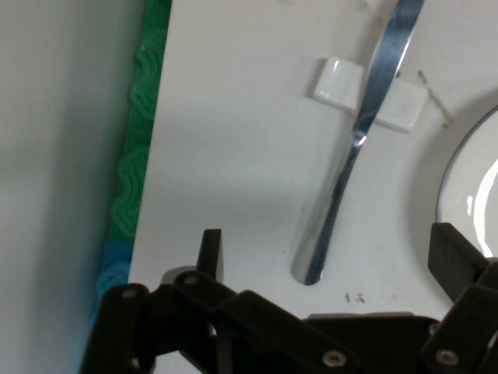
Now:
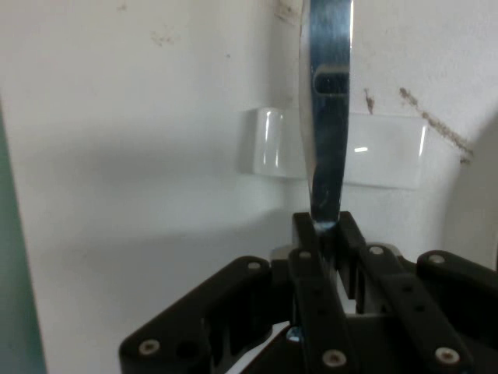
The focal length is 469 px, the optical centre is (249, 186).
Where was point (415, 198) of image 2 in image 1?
[408, 141]
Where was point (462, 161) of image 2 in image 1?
[444, 126]
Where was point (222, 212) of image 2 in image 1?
[286, 117]
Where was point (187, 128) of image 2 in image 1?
[281, 59]
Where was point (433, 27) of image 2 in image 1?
[449, 39]
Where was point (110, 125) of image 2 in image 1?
[235, 44]
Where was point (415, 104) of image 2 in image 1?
[425, 82]
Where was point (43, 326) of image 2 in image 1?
[153, 157]
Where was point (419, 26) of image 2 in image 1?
[441, 36]
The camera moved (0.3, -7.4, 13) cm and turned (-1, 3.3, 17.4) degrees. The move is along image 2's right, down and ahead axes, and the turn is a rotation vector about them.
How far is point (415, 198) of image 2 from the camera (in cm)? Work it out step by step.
Match in image 1: (408, 141)
Lens distortion: small
Corrected for the turn = (408, 141) rotated by (1, -3.3, -17.4) degrees = (358, 93)
Disparity in y = 93 - 198 = -105 px
Pixels from centre = 93 - 186 = -93 px
Depth = (focal length * move down - pixels from centre * move ahead) / disparity = (469 * (-7.4) - (-93) * 13) / (-105) = (-3470.6 - (-1209)) / (-105) = -2261.6 / (-105) = 21.5 cm
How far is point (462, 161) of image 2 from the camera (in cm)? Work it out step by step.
Match in image 1: (444, 126)
Lens distortion: small
Corrected for the turn = (444, 126) rotated by (1, -3.3, -17.4) degrees = (387, 68)
Disparity in y = 68 - 161 = -93 px
Pixels from centre = 68 - 186 = -118 px
Depth = (focal length * move down - pixels from centre * move ahead) / disparity = (469 * (-7.4) - (-118) * 13) / (-93) = (-3470.6 - (-1534)) / (-93) = -1936.6 / (-93) = 20.8 cm
